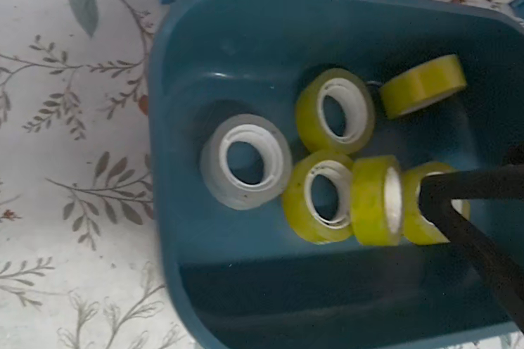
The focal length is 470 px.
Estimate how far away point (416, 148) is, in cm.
31.6
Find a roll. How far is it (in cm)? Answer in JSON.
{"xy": [247, 130], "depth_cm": 26.1}
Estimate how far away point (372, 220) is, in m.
0.260
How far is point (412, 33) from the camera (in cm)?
27.4
